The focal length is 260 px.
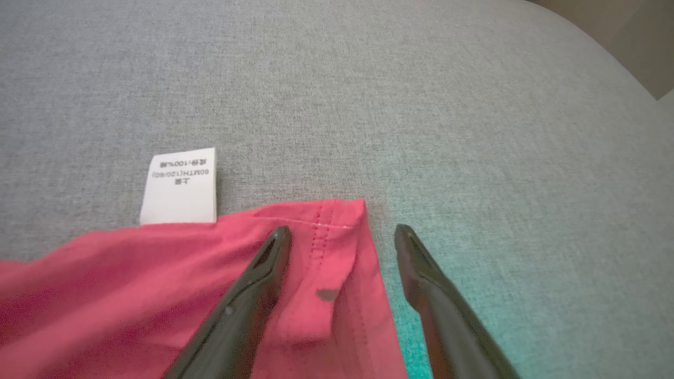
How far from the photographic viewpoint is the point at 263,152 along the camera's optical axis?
119 mm

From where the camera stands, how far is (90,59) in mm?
136

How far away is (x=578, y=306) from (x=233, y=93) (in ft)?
0.614

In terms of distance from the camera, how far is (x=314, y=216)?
10.4 cm

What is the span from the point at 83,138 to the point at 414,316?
157 millimetres

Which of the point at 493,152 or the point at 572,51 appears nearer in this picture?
the point at 493,152

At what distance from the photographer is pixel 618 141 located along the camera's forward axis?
0.540 ft

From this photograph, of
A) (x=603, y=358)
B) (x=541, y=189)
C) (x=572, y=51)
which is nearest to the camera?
(x=603, y=358)

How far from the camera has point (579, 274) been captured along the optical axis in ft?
0.381

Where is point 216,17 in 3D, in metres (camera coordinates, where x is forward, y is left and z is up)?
(0.166, 0.077, 0.112)

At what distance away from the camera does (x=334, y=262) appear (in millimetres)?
99

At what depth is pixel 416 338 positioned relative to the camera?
9.4 cm

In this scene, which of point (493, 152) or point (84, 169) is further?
point (493, 152)

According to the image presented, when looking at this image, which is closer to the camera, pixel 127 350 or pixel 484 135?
pixel 127 350

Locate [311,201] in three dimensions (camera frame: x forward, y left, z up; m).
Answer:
(0.107, 0.010, -0.005)

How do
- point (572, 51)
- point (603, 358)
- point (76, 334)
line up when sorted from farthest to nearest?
point (572, 51) → point (603, 358) → point (76, 334)

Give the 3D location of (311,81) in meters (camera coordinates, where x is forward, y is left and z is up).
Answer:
(0.145, 0.014, 0.060)

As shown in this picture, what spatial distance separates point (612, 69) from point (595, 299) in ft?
0.748

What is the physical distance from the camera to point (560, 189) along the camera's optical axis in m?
0.136

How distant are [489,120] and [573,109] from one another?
0.250 feet

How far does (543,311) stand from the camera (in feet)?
0.348

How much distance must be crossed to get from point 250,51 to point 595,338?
0.718 ft

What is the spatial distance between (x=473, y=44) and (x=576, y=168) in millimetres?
111
